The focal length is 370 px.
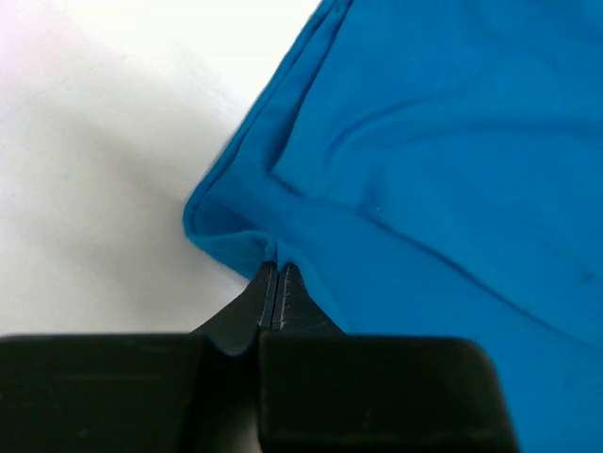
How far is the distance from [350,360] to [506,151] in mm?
219

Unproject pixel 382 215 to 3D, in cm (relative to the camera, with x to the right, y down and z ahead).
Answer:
(5.0, -0.8, 20.8)

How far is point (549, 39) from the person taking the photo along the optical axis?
0.190m

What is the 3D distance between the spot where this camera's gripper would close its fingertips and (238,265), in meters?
0.057

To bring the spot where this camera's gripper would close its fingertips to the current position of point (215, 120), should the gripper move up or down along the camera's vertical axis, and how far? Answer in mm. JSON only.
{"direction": "up", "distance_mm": 69}

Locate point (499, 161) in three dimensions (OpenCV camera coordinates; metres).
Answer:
(0.118, -0.039, 0.211)

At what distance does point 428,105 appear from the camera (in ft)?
0.622

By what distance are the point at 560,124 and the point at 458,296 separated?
11.8cm

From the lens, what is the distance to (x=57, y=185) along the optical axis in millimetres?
173

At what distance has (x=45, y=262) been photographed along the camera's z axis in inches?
7.31

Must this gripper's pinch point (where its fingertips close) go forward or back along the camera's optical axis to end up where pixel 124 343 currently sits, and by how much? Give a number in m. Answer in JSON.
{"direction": "back", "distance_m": 0.116}

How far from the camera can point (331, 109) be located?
18.1 cm

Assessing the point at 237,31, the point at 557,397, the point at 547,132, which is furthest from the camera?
the point at 557,397

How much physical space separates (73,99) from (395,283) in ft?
0.644

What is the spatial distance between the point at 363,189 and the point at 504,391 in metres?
0.212

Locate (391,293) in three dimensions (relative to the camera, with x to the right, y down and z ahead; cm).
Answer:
(6.1, 3.9, 23.2)

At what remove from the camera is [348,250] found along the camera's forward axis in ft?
0.704

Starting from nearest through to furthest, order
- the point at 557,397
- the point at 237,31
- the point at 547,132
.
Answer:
the point at 237,31
the point at 547,132
the point at 557,397

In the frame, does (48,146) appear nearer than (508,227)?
Yes

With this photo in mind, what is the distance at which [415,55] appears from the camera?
18.0cm

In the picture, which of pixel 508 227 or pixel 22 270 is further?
pixel 508 227

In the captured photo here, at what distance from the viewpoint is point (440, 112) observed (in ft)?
0.631

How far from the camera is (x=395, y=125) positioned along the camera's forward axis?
0.190m

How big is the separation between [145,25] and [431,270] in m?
0.201

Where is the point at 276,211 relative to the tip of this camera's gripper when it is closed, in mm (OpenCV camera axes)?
(-4, -26, 47)

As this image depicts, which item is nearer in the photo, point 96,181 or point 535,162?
point 96,181
